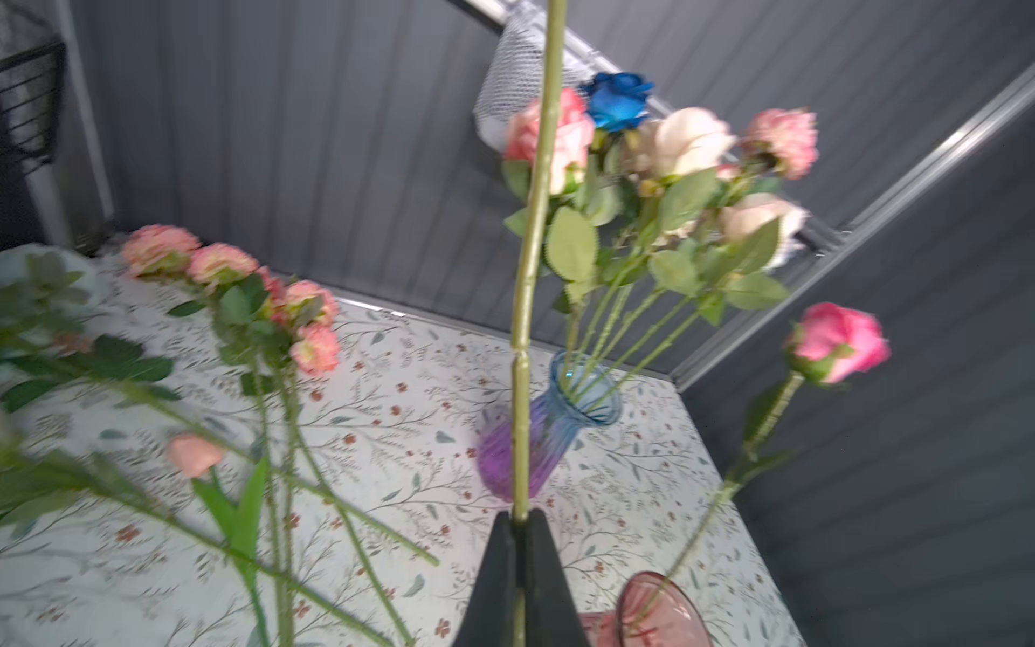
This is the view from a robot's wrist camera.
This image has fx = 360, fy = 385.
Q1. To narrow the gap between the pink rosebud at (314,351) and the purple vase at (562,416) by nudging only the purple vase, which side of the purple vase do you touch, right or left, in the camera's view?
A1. right

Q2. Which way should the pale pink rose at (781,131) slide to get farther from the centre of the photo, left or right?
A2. right

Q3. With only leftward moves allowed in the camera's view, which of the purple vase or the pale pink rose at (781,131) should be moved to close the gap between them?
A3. the pale pink rose

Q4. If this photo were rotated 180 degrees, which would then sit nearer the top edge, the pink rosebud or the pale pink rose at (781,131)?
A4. the pink rosebud

